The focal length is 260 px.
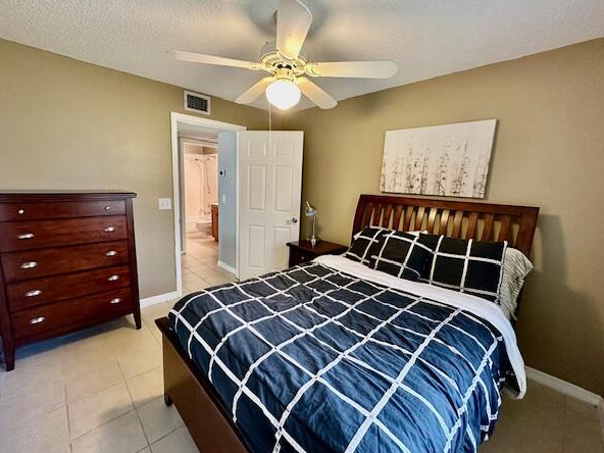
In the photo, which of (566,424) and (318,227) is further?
(318,227)

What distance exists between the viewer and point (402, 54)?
76.8 inches

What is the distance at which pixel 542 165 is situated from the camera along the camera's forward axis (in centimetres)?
187

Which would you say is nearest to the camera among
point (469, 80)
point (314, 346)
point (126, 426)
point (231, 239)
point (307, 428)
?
point (307, 428)

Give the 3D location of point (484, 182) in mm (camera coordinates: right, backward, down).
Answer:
(1441, -2096, -354)

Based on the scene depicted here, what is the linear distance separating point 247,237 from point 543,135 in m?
3.04

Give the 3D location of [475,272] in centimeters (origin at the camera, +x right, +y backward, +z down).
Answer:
(115, -176, 31)

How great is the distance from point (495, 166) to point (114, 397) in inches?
124

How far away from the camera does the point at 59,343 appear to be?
85.3 inches

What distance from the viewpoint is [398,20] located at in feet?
5.12

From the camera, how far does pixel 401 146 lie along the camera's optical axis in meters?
2.51

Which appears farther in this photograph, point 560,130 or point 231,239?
point 231,239

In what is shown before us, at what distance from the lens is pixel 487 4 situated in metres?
1.40

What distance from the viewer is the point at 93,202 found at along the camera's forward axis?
2032 millimetres

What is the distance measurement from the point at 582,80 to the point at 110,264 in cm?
368

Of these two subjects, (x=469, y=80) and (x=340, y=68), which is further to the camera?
(x=469, y=80)

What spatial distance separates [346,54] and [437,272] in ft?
5.72

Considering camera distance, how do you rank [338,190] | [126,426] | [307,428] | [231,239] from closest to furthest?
[307,428] < [126,426] < [338,190] < [231,239]

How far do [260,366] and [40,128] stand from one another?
256 cm

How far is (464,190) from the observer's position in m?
2.19

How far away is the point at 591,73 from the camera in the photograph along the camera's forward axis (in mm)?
1674

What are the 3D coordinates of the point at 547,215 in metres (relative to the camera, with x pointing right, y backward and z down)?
(1.73, -1.88, -0.08)

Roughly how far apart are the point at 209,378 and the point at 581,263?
2.39m
